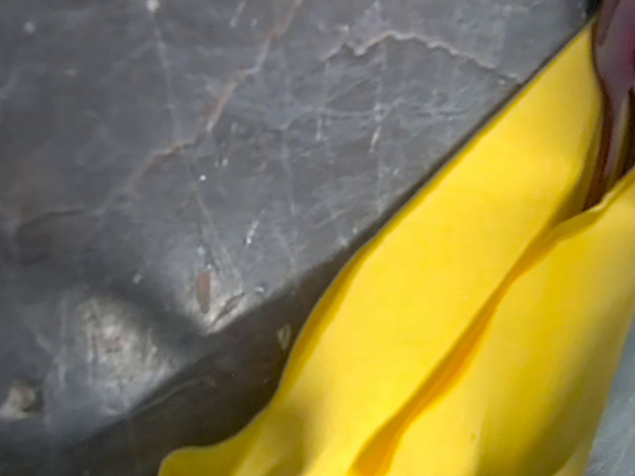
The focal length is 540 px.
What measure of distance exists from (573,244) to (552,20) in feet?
0.170

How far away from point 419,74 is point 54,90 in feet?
0.218

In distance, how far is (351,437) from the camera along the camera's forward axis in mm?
121

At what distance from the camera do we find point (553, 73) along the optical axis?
129mm

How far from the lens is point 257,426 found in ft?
0.337

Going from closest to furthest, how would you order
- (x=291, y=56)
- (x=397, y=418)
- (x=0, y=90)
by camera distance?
(x=0, y=90) → (x=291, y=56) → (x=397, y=418)

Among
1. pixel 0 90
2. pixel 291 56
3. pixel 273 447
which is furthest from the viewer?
pixel 273 447

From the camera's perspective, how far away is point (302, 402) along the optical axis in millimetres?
108

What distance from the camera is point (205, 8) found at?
0.074 metres

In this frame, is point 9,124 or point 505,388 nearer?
point 9,124

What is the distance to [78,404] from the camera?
8.0 centimetres

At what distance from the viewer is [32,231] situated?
6.8 cm

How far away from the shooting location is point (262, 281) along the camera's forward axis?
0.315ft

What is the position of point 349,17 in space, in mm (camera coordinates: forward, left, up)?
(90, -5, 34)

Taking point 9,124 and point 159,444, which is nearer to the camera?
point 9,124

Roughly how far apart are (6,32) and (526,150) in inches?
4.35

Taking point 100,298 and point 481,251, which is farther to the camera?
point 481,251

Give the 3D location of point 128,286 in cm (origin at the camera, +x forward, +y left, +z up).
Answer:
(7.9, 2.9, -0.7)

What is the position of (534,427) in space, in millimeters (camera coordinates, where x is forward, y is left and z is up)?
(166, -61, -51)

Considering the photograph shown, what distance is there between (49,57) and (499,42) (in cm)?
9.0

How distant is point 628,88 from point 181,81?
120 millimetres

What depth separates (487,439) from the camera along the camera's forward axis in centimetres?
15.6

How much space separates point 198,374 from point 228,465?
0.062ft
